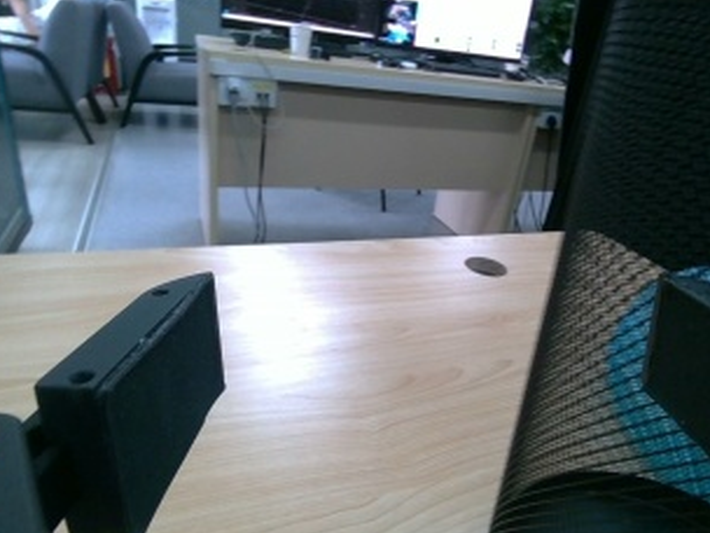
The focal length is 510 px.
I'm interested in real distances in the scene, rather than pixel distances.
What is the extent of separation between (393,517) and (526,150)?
1819 millimetres

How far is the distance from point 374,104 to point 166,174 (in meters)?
1.44

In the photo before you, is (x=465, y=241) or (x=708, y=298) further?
(x=465, y=241)

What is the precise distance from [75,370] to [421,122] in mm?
1770

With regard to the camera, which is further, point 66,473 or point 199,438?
point 199,438

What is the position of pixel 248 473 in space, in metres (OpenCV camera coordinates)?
(-0.061, 0.119, 0.295)

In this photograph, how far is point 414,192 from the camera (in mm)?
2873

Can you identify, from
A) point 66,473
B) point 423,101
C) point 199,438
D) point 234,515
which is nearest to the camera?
point 66,473

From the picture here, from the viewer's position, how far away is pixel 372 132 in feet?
5.58

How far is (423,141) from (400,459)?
1.58 meters

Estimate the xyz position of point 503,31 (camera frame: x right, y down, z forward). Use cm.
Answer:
(60.5, -95.6, 202.5)

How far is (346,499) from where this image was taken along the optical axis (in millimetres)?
285

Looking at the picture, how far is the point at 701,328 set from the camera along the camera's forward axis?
0.08 m

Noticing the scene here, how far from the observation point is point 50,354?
37.0 cm

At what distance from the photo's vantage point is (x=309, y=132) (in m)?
1.64

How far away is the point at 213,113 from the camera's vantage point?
1555mm

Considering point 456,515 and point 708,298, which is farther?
point 456,515

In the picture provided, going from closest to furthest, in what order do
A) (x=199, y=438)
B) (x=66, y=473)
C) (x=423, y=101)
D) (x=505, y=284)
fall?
(x=66, y=473) → (x=199, y=438) → (x=505, y=284) → (x=423, y=101)

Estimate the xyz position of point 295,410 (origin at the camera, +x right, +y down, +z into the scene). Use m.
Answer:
(-0.039, 0.096, 0.343)

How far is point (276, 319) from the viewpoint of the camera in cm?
43.7

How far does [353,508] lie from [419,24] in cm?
207.6

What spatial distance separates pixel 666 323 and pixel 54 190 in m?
2.64

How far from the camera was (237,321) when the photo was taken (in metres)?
0.43
